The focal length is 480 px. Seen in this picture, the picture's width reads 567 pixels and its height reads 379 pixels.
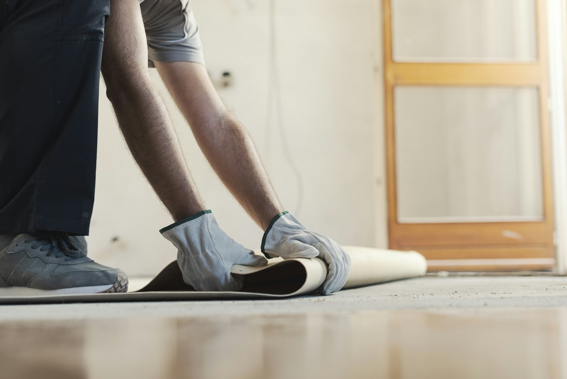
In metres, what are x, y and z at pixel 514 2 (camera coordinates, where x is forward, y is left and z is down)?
(3.03, -1.45, -1.17)

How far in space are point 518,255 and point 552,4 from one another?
5.05 ft

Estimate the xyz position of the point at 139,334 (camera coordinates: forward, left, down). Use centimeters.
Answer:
(40, 12, 12)

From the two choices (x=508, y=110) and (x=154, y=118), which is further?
(x=508, y=110)

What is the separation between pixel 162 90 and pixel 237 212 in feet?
2.75

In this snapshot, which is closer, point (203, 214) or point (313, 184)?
point (203, 214)

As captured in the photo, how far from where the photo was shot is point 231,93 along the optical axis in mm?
2982

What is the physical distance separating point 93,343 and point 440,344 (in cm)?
25

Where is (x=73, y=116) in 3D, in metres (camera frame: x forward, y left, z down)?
(0.89, 0.39, -0.13)

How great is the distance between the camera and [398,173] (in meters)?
2.96

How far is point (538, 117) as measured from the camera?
293 centimetres

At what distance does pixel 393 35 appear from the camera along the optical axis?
299cm

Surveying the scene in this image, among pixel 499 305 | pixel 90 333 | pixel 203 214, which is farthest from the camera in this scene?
pixel 203 214

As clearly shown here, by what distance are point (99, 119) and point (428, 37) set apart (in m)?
2.07

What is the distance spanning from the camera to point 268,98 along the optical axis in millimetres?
2994

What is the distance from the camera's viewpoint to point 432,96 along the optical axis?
117 inches

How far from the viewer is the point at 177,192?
885mm

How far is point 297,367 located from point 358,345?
7 centimetres

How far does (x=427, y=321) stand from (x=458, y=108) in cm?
279

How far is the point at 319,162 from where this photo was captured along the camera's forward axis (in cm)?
299

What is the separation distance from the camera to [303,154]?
299cm

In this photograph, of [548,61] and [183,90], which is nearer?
[183,90]

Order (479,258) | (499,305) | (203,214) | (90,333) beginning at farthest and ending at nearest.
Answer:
(479,258) > (203,214) > (499,305) > (90,333)
